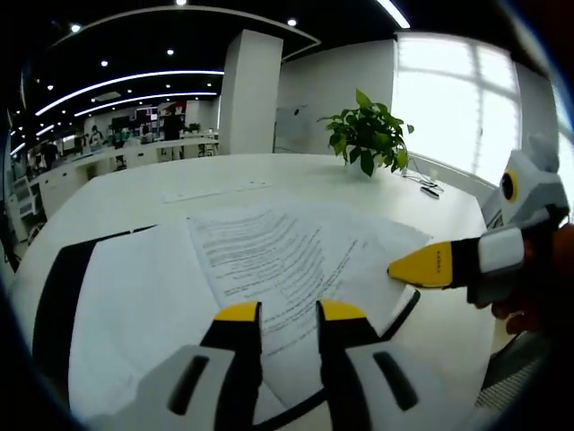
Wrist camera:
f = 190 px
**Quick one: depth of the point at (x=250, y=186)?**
49.2 cm

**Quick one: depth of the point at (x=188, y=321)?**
12.6 cm

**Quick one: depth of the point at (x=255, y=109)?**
246.3 cm

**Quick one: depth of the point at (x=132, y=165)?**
150.8 cm

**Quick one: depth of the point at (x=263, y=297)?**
16.1 cm

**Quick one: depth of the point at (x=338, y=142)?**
73.5 cm

